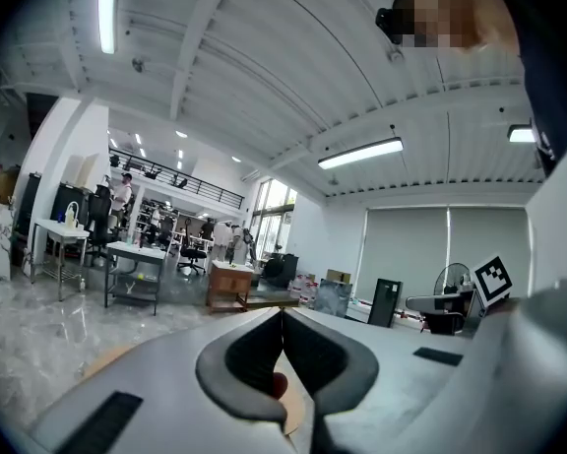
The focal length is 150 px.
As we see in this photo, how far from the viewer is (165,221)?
3.803 meters

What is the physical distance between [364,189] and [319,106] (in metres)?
2.271

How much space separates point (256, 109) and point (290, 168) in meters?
1.509

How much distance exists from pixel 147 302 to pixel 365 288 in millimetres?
3955

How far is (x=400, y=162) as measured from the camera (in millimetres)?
2008

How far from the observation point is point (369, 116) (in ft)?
4.550

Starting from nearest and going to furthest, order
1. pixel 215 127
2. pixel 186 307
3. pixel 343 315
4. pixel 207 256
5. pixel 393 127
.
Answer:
pixel 393 127 < pixel 186 307 < pixel 215 127 < pixel 343 315 < pixel 207 256

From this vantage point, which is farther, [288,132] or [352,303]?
[352,303]

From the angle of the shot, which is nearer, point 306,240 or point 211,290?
point 211,290

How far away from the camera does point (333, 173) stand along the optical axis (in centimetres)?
290.2

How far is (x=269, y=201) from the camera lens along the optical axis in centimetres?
673.3

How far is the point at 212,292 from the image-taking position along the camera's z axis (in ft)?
6.467

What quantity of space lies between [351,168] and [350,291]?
2.440 metres

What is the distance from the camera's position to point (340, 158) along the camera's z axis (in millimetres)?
1887

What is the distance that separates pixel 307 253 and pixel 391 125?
3.394 m

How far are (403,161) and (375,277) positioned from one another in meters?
2.296

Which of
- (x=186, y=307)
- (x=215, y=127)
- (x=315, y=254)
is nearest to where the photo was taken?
(x=186, y=307)

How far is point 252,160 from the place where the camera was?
2.576m

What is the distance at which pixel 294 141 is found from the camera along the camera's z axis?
2158 millimetres

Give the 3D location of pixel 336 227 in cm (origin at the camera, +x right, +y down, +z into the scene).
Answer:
(133.1, 1.8, 367.3)

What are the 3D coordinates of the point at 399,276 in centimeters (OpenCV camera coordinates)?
(232.6, 95.8, 248.1)

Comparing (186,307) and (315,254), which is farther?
(315,254)

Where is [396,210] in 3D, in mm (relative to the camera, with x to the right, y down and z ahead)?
(2495, -398, 2879)
